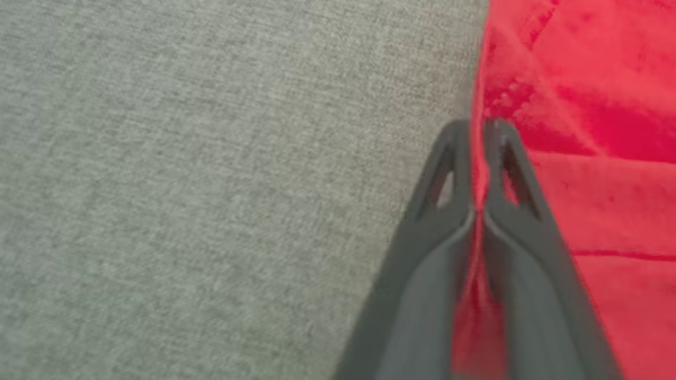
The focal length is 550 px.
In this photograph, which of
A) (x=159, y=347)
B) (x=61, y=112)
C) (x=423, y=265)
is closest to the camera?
(x=423, y=265)

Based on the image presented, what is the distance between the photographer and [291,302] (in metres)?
0.12

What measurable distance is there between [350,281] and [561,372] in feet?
0.20

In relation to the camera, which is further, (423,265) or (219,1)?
(219,1)

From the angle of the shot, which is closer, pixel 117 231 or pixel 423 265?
pixel 423 265

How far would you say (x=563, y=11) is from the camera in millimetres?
138

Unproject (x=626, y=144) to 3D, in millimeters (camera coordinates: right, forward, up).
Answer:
(69, 122, 10)

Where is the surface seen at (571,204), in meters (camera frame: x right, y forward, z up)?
(0.050, 0.112, -0.004)

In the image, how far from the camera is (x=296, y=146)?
132mm

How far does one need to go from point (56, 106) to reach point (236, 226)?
0.05 meters

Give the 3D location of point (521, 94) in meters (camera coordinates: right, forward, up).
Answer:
(0.041, 0.118, 0.022)

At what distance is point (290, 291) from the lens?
4.71 inches

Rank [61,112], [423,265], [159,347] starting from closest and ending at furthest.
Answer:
[423,265], [159,347], [61,112]

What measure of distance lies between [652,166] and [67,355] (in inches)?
4.88

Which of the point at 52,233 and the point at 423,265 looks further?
the point at 52,233

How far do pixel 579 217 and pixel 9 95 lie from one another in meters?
0.13

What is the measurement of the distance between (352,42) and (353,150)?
3.3cm

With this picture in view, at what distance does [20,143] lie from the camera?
136mm

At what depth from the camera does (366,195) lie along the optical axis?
126 mm

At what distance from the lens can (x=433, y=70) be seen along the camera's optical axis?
0.14 metres

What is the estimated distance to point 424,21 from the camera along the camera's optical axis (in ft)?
0.48

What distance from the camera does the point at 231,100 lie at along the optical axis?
0.453ft

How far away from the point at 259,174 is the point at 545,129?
2.56 inches
